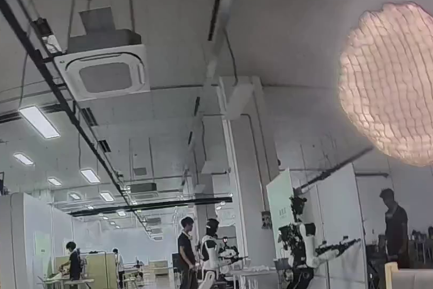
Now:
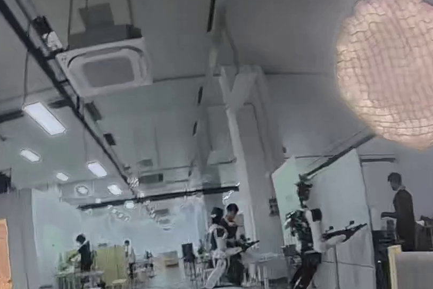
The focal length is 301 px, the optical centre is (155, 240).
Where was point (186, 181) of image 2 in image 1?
[179, 190]
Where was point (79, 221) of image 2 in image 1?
[70, 228]
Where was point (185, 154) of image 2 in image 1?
[179, 164]
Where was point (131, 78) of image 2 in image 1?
[128, 85]
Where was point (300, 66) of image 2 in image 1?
[297, 80]
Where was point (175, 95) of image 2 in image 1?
[172, 103]
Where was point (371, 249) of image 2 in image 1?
[364, 265]
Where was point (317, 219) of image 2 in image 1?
[311, 233]
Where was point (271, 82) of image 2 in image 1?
[268, 94]
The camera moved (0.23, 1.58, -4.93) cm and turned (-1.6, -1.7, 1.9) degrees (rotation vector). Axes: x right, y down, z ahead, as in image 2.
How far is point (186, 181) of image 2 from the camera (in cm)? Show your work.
In image 1: (179, 190)
Lens distortion: small
Corrected for the turn = (179, 190) rotated by (1.6, 1.7, -1.9) degrees = (186, 180)
Parallax in y = 180 - 181 = -1 px, too small to triangulate
Depth by eye ≈ 818.2 cm
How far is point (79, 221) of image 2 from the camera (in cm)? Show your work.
In image 1: (70, 228)
Lens distortion: small
Corrected for the turn = (70, 228) rotated by (1.6, 1.7, -1.9) degrees = (79, 222)
Parallax in y = 222 - 221 = 1 px, too small to triangulate
Depth by eye ≈ 759.6 cm
